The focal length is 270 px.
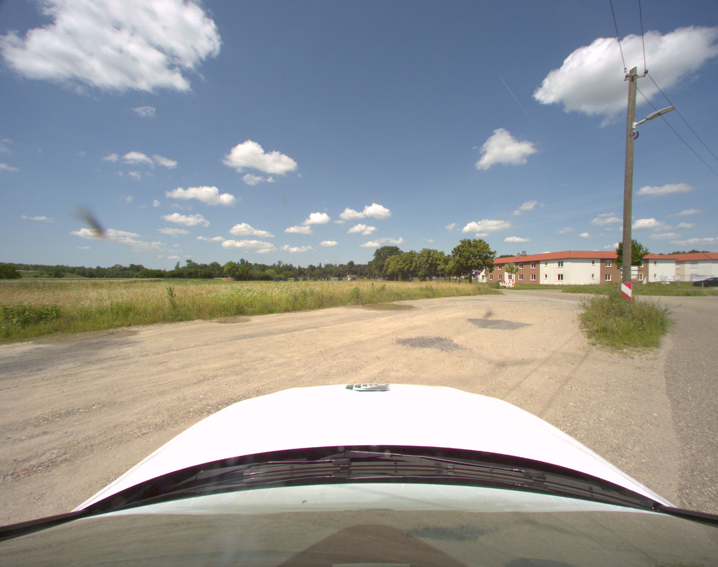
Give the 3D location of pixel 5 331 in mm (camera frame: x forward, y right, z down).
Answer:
(7720, -10290, 1399)

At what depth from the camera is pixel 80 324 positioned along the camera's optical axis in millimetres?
8833

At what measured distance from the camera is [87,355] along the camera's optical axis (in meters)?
6.07

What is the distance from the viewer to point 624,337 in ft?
20.5

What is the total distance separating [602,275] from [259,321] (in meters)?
69.0

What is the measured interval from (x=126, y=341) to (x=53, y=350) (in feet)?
4.27

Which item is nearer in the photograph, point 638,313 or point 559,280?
point 638,313

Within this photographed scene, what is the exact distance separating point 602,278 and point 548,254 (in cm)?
1141

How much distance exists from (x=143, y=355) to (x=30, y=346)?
145 inches

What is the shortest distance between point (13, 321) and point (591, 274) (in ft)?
240

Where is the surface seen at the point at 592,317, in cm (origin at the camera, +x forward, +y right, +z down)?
(806, 687, 107)

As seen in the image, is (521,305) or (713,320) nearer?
(713,320)

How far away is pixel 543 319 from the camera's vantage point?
982 cm

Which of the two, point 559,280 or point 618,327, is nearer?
point 618,327

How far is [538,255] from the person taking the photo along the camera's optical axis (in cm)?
6621

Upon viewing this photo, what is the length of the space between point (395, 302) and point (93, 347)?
15.2m

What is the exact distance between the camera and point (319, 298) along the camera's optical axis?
15471mm

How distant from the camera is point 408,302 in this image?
1848cm

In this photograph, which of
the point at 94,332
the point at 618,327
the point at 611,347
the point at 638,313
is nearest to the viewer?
the point at 611,347

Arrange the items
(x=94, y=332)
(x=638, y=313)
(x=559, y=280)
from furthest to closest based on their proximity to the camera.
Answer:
(x=559, y=280), (x=94, y=332), (x=638, y=313)

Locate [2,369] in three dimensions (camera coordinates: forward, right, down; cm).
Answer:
(502, -676, 162)

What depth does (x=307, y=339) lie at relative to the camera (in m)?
7.13

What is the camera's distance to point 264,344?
6.73m
